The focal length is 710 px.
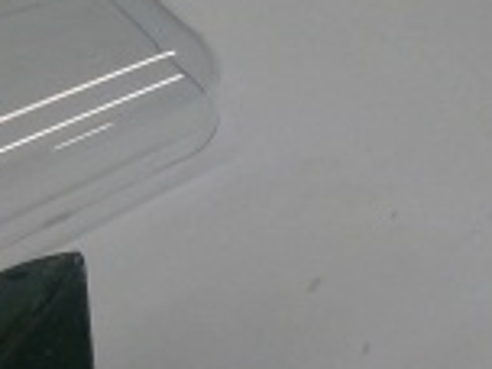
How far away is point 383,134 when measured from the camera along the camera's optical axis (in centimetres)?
26.4

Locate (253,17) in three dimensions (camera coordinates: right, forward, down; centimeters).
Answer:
(0.4, 29.7, -6.8)

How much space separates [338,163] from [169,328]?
0.287 ft

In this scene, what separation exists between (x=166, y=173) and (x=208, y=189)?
1.6cm

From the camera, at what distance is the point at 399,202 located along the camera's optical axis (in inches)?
9.68

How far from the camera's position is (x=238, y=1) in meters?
0.304

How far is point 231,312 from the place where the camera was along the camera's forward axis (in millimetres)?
214

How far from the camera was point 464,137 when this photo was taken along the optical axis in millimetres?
267

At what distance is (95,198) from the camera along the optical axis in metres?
0.235

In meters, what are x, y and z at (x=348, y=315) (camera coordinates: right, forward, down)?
(0.032, 0.218, 0.041)

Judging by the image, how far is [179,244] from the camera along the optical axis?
227 mm

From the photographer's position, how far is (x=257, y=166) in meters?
0.249

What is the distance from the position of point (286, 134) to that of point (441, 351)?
0.314ft

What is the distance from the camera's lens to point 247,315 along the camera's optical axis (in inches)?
8.45

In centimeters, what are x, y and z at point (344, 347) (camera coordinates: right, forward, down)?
(3.0, 21.0, 5.0)
